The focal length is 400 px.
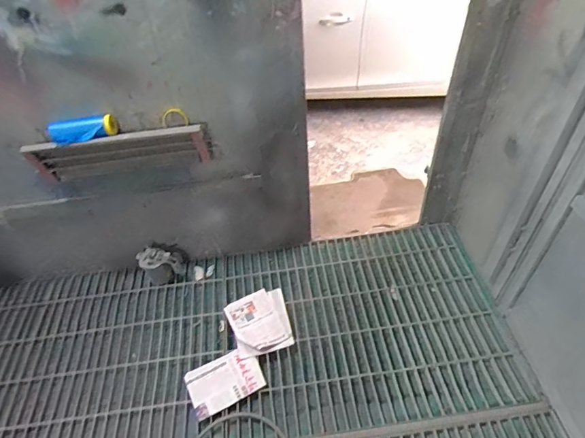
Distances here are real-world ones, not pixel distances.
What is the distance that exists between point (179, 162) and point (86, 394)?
996 millimetres

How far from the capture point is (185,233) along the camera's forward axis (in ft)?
6.171

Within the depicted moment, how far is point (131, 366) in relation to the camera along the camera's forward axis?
1.635 meters

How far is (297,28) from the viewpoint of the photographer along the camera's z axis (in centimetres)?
132.4

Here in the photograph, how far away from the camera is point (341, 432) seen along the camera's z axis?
1.424 m

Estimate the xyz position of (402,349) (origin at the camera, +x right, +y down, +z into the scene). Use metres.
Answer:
(0.451, 0.535, 1.645)

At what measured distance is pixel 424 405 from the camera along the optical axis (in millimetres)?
1471

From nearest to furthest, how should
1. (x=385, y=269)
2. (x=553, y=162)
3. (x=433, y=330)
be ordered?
1. (x=553, y=162)
2. (x=433, y=330)
3. (x=385, y=269)

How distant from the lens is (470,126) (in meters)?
1.638

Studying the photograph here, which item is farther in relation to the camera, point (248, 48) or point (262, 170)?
point (262, 170)

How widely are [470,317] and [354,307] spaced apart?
0.485 meters

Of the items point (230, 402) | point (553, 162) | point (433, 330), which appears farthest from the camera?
point (433, 330)

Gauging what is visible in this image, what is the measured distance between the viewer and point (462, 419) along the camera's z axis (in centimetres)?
141.8

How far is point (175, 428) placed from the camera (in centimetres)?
147.3

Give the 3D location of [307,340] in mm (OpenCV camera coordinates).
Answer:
(65, 514, 1695)

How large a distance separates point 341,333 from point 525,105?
3.648 ft

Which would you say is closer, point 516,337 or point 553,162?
point 553,162

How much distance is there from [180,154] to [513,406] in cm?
151.6

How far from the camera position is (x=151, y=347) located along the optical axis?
5.689 feet

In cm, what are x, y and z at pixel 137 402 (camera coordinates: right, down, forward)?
(-60.1, 71.2, 155.4)

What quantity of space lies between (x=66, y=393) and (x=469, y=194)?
76.26 inches

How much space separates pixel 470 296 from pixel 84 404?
5.418 feet

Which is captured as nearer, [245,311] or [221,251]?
[245,311]
